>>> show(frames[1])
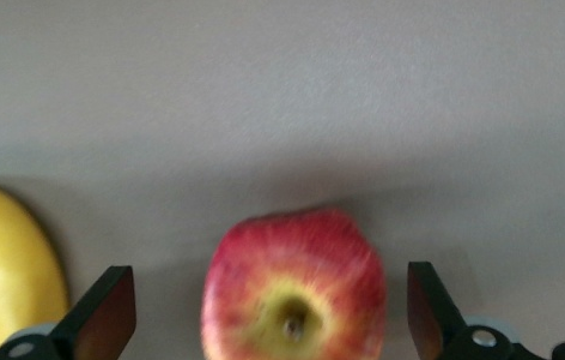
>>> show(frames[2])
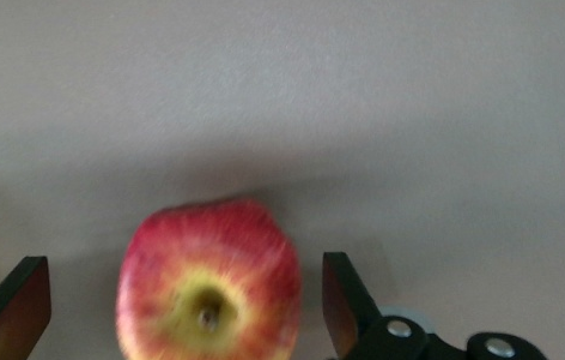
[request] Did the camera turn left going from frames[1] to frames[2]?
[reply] no
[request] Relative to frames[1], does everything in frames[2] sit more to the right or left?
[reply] left
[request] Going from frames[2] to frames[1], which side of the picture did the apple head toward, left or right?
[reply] right
